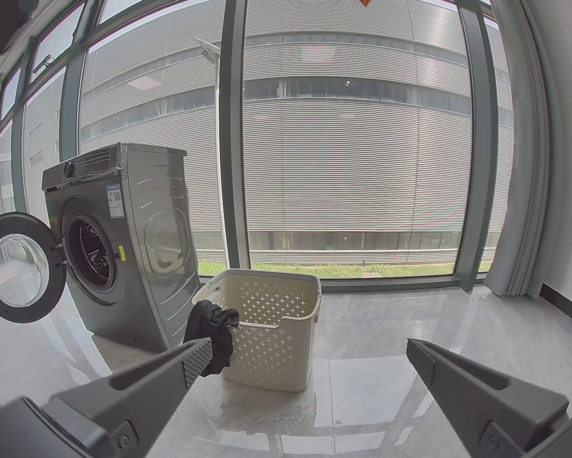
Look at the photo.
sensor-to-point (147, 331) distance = 70.9 cm
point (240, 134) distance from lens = 107.3 cm
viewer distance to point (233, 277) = 79.0 cm
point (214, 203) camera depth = 121.7 cm
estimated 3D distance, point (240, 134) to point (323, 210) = 61.9 cm
